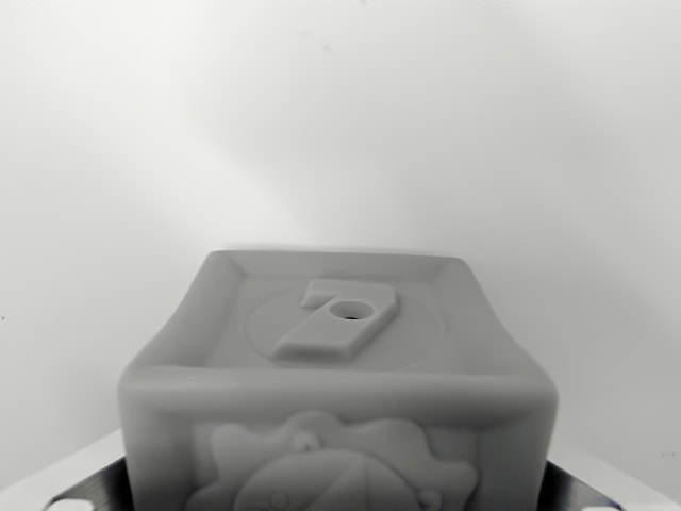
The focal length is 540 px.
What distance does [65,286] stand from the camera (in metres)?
0.123

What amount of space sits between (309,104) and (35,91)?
56 millimetres

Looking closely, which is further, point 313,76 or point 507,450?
point 313,76

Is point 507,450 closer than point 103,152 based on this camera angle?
Yes

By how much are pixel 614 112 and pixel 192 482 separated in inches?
4.17

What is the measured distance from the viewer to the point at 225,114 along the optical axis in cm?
11.3

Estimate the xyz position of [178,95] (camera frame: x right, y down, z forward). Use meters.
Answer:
(-0.035, -0.034, 0.112)

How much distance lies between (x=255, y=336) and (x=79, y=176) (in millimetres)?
61

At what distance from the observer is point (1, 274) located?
0.123 metres

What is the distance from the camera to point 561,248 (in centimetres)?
12.1

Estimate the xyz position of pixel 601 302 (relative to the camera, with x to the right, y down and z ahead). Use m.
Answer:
(0.058, 0.010, 0.125)

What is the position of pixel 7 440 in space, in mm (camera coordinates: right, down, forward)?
(-85, 45, 135)

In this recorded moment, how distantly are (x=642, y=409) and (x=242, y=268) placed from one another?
0.102m

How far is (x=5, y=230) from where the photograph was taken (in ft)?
0.393

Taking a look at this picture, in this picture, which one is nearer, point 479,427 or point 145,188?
point 479,427

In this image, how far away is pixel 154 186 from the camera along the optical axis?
0.117 m

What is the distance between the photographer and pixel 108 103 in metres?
0.112

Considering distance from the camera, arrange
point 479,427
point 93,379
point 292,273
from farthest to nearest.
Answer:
point 93,379 → point 292,273 → point 479,427

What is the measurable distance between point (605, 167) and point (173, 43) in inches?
3.69

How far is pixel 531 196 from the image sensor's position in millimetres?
118

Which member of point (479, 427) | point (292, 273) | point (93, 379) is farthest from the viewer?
point (93, 379)

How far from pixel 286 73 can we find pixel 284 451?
0.245ft

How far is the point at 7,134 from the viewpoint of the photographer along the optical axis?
0.114 m
